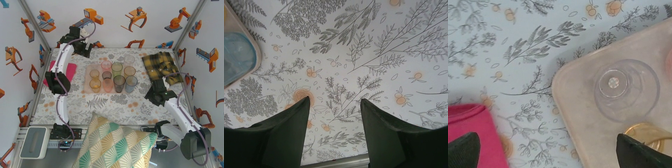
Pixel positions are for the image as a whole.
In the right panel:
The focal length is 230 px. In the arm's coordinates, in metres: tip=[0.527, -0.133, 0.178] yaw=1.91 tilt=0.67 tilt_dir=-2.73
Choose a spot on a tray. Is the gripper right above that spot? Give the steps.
Tray: pixel (583, 120)
Spot straight below the gripper: (555, 98)
Offset right in the image: about 0.036 m
Offset up in the image: about -0.030 m
Image right, in the arm's axes = (cos(yaw), sin(yaw)) = (cos(1.91), sin(1.91)) = (-0.333, 0.943)
Image up, in the arm's axes = (-sin(yaw), cos(yaw)) = (-0.943, -0.333)
Move = offset right * image right + offset up * image up = 0.036 * (-0.333, 0.943) + (-0.030) * (-0.943, -0.333) = (0.016, 0.044) m
Target = tip + move = (0.527, -0.133) + (0.016, 0.044) = (0.543, -0.089) m
Distance to move = sqrt(0.016^2 + 0.044^2) = 0.047 m
Lined up (within 0.02 m)? 0.047 >= 0.02, so no
